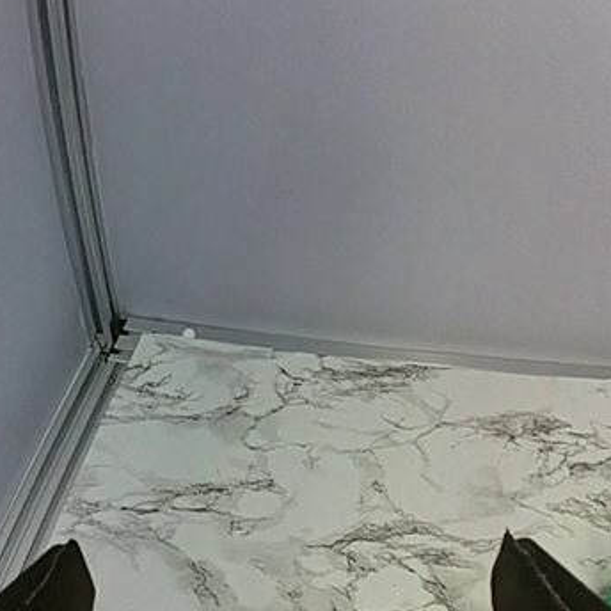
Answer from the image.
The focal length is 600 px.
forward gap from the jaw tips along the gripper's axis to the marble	260 millimetres.
